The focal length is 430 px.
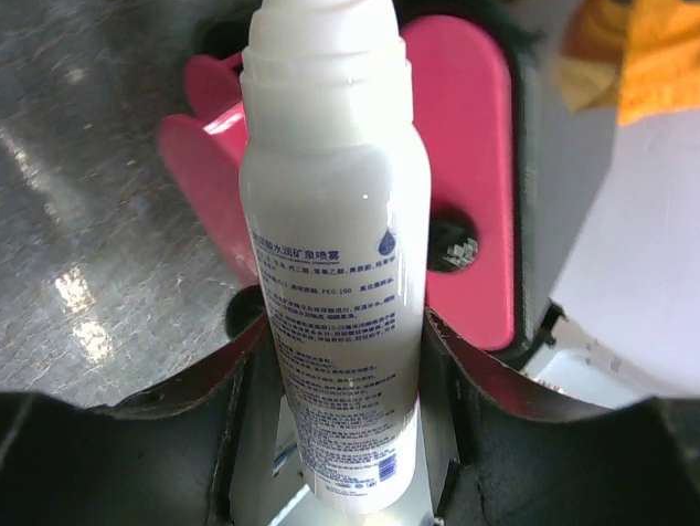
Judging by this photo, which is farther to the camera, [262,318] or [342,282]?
[262,318]

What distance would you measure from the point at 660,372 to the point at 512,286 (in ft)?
2.103

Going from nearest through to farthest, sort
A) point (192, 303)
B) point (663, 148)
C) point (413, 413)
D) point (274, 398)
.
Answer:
point (274, 398) < point (413, 413) < point (192, 303) < point (663, 148)

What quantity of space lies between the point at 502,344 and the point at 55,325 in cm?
23.3

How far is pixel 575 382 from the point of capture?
0.422 metres

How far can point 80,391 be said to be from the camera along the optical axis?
9.09 inches

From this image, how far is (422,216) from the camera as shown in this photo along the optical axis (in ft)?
0.331

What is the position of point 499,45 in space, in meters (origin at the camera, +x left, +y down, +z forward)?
(-0.051, -0.074, 0.145)

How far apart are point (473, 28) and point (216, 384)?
0.136m

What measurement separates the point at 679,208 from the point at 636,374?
29.5 centimetres

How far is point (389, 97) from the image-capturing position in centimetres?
8.6

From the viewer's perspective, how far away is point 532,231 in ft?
0.625

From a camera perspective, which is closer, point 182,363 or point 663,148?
point 182,363

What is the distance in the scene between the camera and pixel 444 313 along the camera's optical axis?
25.1 cm

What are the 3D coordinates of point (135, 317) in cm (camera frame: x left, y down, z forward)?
(12.3, 3.1, 24.7)

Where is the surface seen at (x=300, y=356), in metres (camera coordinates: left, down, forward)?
(0.013, 0.025, 0.114)

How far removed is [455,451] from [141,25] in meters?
0.240

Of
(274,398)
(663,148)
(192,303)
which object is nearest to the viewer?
(274,398)

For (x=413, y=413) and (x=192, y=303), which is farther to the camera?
(x=192, y=303)

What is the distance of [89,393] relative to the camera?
23.5cm

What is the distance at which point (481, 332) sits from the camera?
0.242 m

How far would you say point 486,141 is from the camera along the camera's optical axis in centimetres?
16.8
